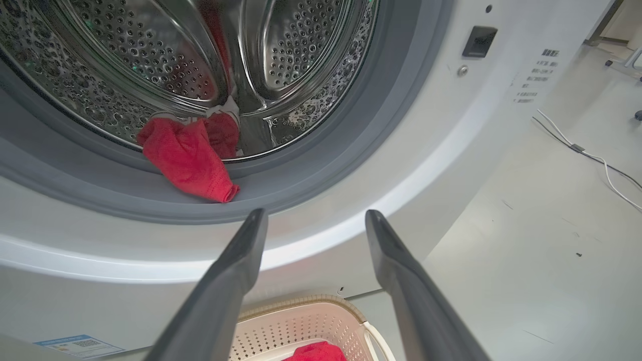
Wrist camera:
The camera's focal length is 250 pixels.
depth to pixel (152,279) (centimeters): 24.2
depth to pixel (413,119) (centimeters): 20.9
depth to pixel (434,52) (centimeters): 16.7
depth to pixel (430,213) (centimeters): 29.9
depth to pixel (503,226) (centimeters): 65.0
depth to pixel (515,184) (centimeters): 77.4
